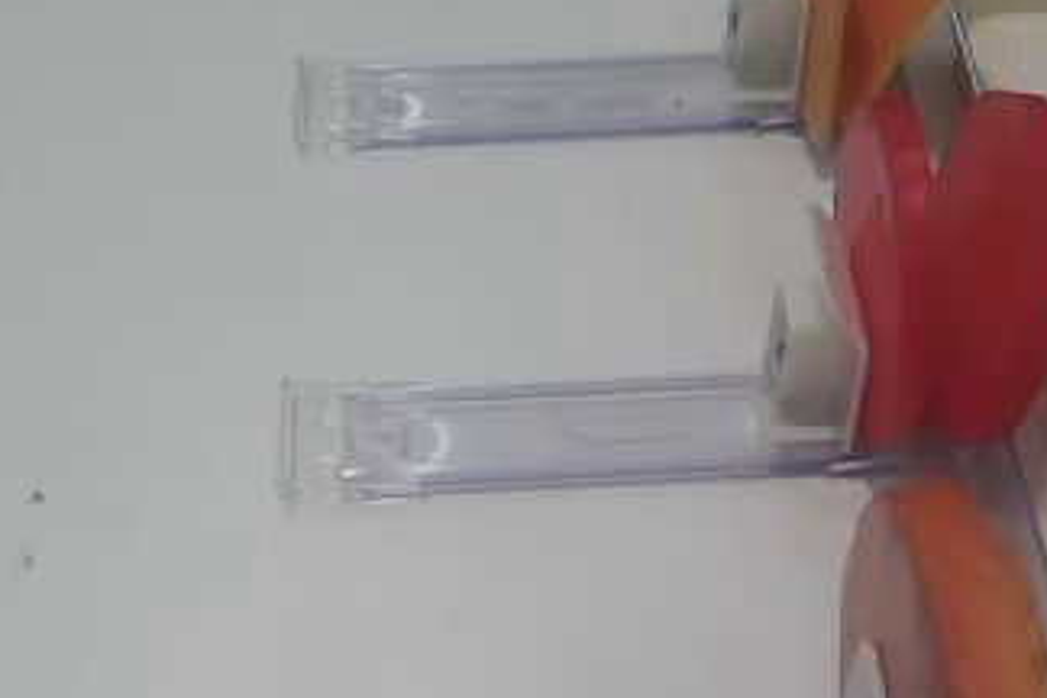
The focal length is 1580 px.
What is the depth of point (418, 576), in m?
0.387
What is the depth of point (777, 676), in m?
0.370
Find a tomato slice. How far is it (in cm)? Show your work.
Position in the image: (1003, 205)
Endpoints: (986, 442), (1011, 94)
Apparent size = √((1011 - 986)² + (442 - 94)²) = 349 px
True size ≈ 8.0 cm
Depth = focal length × true size / apparent size = 1580 × 8.0 / 349 = 36.2 cm
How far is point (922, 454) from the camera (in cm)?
40.9
